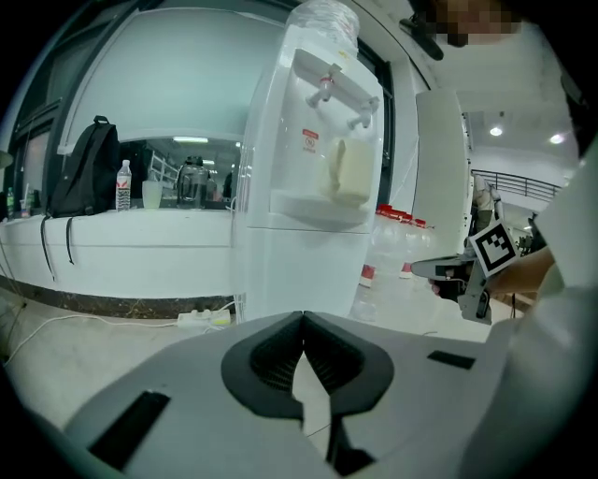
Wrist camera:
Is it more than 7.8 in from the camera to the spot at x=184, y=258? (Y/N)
Y
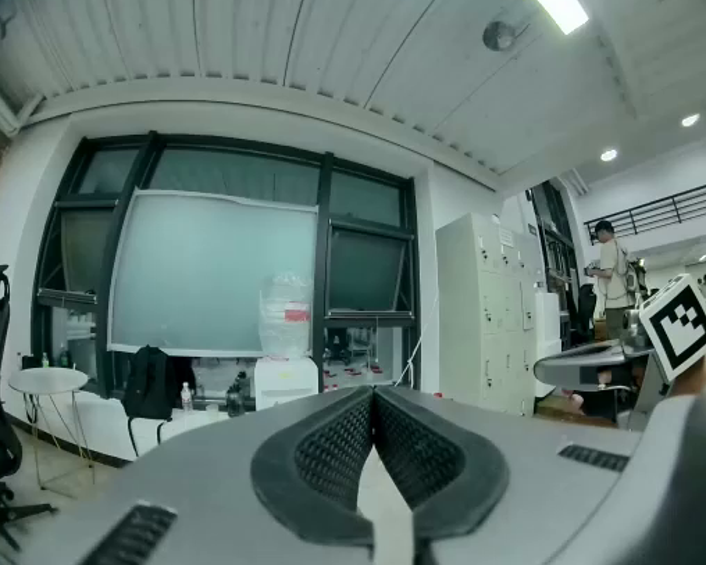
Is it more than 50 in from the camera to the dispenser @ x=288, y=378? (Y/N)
N
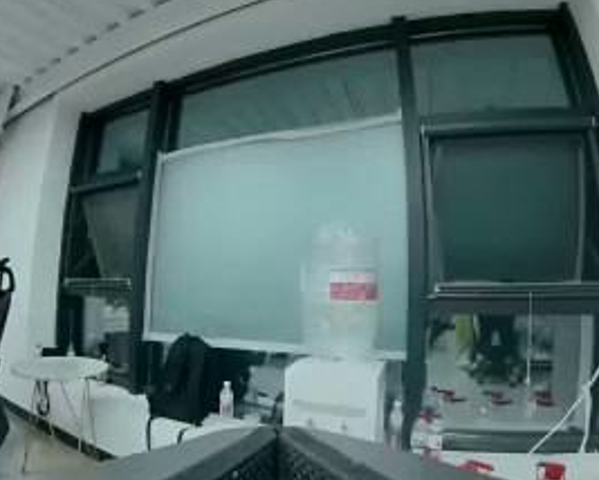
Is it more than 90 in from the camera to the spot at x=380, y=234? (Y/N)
N
